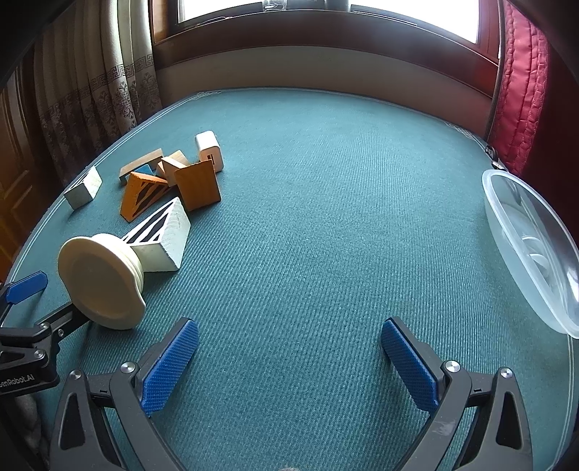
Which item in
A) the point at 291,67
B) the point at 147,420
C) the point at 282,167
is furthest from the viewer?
the point at 291,67

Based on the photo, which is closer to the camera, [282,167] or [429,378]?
[429,378]

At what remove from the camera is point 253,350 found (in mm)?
107

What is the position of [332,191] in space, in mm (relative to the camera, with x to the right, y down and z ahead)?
(35, -54, 180)

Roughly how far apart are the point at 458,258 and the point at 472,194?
0.121 m

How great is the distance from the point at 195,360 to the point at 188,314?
1.10 inches

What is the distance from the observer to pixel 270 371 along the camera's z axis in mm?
101

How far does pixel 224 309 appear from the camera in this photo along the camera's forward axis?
0.121m

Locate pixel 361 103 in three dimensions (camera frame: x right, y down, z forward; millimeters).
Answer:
(144, -310, 362)

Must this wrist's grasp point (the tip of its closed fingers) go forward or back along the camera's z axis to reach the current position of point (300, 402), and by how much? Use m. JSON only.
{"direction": "back", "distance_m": 0.038}

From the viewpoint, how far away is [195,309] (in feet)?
0.394

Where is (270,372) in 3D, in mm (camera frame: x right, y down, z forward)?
(-10, 59, 100)

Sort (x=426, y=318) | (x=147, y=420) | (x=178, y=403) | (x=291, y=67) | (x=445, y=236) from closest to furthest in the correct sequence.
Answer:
(x=147, y=420), (x=178, y=403), (x=426, y=318), (x=445, y=236), (x=291, y=67)

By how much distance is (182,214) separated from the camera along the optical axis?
0.143 metres

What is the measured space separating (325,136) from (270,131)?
7.1 cm

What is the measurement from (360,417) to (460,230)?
0.172 meters

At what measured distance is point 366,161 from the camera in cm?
21.4

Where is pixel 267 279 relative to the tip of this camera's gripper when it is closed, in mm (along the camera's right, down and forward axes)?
(-15, -22, 3)

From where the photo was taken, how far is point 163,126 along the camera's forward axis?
310mm

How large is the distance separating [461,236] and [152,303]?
24.4 cm

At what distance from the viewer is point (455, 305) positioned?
11.7 cm

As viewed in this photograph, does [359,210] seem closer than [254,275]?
No

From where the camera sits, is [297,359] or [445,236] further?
[445,236]

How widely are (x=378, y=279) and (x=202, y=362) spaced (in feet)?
0.372

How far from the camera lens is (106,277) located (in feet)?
0.293

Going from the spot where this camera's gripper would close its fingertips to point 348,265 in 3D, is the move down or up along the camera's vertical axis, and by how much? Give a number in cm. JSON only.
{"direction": "up", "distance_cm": 3.0}

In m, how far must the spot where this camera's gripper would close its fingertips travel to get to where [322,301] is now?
0.021
